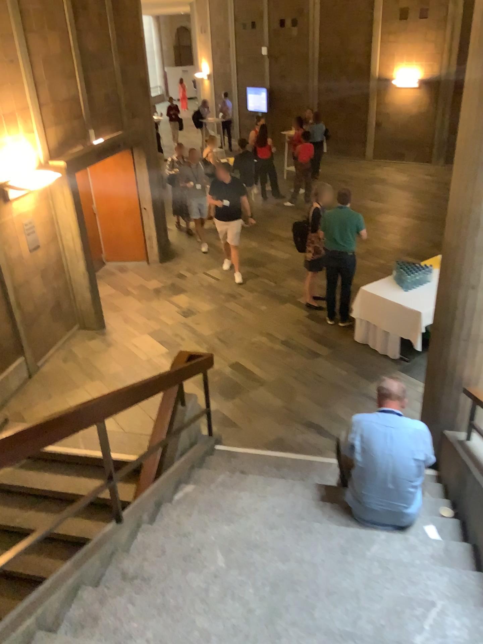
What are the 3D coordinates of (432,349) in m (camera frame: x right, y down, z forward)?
(1.51, 0.27, 4.19)

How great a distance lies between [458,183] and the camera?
371cm

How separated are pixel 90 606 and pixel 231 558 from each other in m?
0.80

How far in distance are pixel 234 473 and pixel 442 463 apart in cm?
163

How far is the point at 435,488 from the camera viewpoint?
3.73 metres

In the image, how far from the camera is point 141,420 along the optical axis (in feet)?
10.1

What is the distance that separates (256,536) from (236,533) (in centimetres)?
12

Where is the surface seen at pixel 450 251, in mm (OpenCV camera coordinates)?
(1516, -458, 3854)

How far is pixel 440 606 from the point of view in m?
2.44

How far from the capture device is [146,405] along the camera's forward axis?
3115mm

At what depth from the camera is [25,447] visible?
213cm

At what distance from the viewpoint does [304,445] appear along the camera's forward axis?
472 centimetres

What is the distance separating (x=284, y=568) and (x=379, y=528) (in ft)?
2.51

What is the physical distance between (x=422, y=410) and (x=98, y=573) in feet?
9.48

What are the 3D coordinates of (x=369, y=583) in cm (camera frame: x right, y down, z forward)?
(64, 133, 265)

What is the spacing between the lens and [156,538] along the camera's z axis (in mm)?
3078

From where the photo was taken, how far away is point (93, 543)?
274cm
